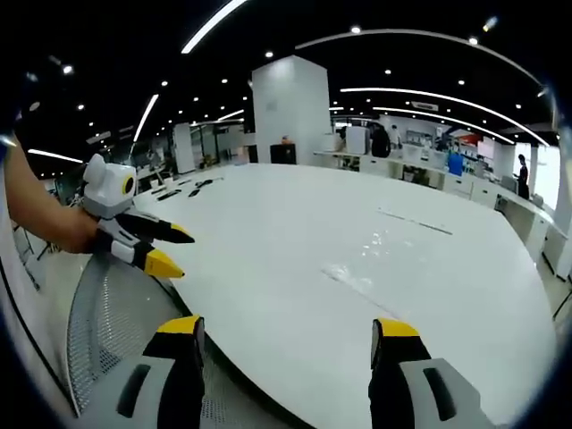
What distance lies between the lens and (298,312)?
0.257 metres

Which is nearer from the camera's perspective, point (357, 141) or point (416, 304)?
point (416, 304)

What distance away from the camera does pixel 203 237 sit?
0.474 meters

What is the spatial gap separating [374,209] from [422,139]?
630.5 cm

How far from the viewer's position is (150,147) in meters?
4.543

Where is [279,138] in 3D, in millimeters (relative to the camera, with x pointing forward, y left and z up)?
(2873, 129, 1508)

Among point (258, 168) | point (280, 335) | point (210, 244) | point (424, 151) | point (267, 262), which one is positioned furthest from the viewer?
point (424, 151)

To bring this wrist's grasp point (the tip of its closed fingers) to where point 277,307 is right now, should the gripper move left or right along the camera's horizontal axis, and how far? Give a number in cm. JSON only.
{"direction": "left", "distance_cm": 2.6}

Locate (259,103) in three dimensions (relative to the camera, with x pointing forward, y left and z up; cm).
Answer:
(289.0, 50.4, 231.6)

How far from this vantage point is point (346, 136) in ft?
7.678

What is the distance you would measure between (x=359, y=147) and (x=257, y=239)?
95.41 inches

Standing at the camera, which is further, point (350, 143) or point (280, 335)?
point (350, 143)

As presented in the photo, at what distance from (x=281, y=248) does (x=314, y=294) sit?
0.153 metres

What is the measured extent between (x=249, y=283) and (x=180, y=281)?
145mm

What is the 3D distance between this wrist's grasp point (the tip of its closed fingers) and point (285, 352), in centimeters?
12.1

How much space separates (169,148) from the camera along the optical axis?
16.361 feet

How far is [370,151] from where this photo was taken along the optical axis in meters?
2.364

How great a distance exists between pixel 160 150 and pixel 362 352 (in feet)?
22.338

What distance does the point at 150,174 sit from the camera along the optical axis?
3.871 meters

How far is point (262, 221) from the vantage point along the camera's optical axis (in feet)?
1.781

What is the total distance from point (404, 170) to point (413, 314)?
190.96 inches

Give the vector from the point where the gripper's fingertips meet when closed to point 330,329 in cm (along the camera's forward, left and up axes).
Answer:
(9.8, -4.7, -8.0)

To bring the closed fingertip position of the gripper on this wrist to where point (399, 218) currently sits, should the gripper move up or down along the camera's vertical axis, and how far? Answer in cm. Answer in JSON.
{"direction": "up", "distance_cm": 8.8}

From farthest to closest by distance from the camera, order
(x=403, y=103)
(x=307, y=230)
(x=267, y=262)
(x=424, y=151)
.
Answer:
(x=403, y=103) > (x=424, y=151) > (x=307, y=230) > (x=267, y=262)

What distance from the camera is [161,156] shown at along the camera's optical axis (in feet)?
15.460

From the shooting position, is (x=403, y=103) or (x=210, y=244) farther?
(x=403, y=103)

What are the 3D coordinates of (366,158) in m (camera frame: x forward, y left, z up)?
(2.215, -1.053, 0.931)
